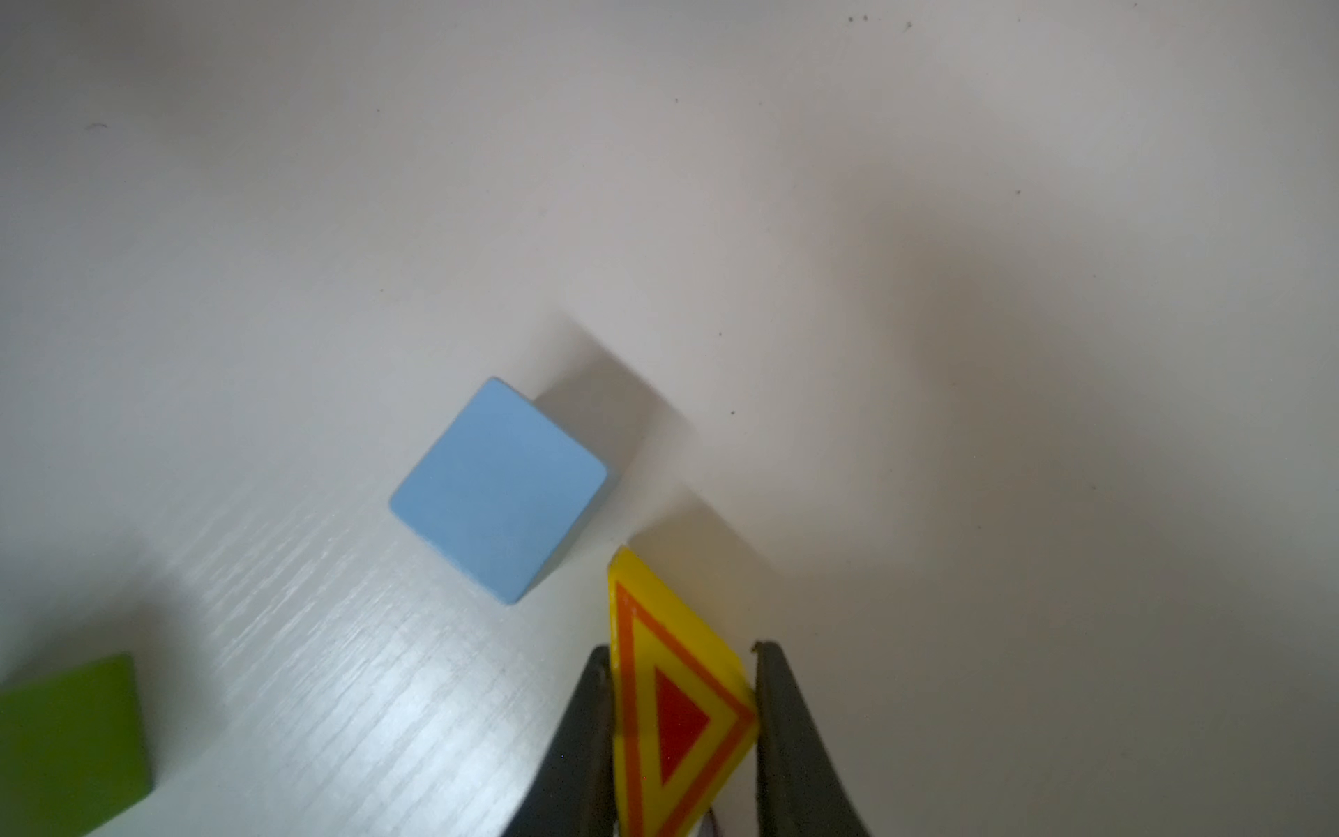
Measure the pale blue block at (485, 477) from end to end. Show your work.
Real size ≈ 3.2 cm
Edges: (439, 439), (566, 544)
Size in the image = √((566 − 439)² + (544 − 439)²) = 165 px
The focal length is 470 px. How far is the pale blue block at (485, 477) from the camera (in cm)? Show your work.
Depth = focal length × real size ÷ size in the image = 470 × 3.2 ÷ 165 = 9.1 cm
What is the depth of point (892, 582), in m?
0.12
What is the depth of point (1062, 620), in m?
0.13
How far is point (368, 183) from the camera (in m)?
0.12
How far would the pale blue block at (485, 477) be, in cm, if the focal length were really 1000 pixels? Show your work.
Depth = focal length × real size ÷ size in the image = 1000 × 3.2 ÷ 165 = 19.4 cm
